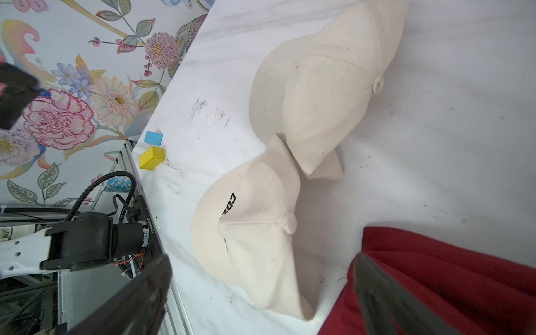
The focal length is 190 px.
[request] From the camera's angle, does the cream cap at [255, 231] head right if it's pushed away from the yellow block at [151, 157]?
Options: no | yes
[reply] yes
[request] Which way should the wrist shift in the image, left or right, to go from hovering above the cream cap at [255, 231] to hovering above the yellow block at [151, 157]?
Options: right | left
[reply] left
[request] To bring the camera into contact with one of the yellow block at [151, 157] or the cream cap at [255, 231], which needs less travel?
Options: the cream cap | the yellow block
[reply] the cream cap
